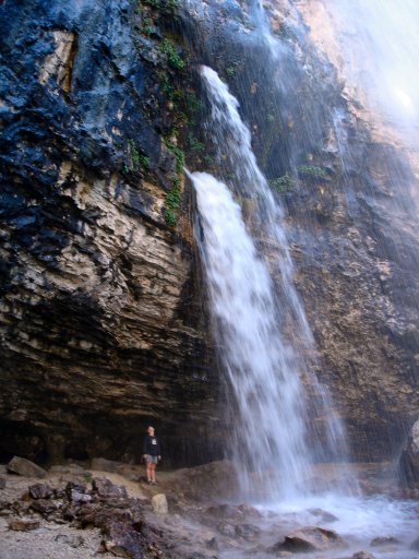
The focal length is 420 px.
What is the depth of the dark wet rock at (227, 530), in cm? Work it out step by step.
Endpoints: (217, 526), (235, 531)
True size: about 35.2 cm
Apparent size = sqrt((235 - 217)^2 + (531 - 526)^2) = 19 px
Depth = focal length * true size / apparent size = 420 * 35.2 / 19 = 778.1 cm
